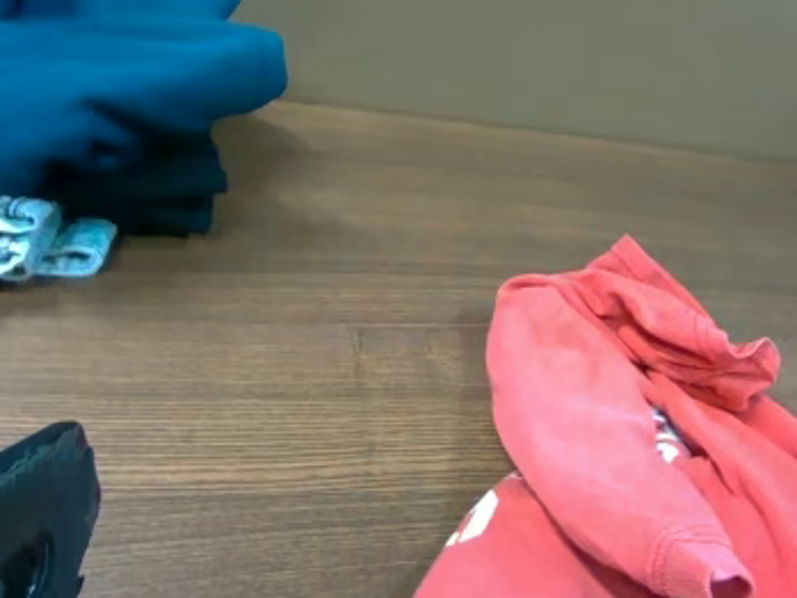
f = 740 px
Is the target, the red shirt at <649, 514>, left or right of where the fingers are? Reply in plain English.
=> The red shirt at <649, 514> is positioned to the gripper's right.
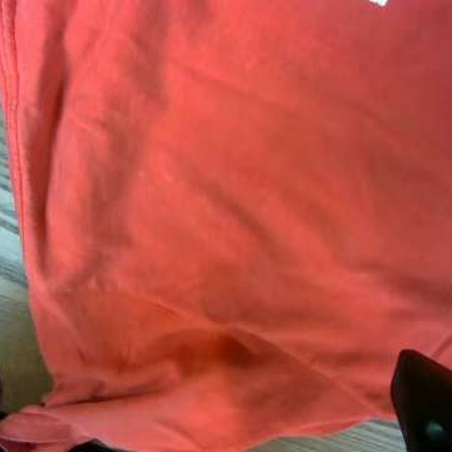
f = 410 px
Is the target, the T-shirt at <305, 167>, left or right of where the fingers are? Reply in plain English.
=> The T-shirt at <305, 167> is positioned to the gripper's right.
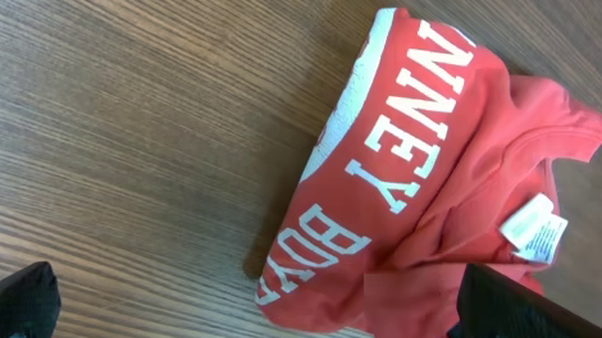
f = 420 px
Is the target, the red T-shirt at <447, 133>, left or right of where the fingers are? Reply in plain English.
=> The red T-shirt at <447, 133> is positioned to the gripper's right.
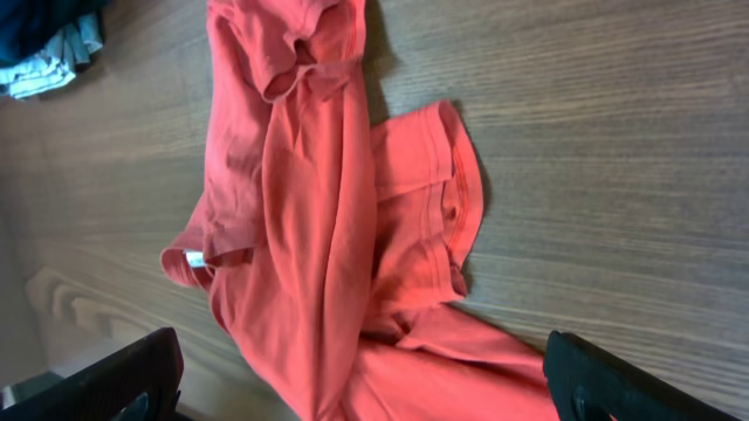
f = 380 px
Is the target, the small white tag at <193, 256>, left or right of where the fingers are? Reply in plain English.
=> The small white tag at <193, 256> is positioned to the gripper's left.
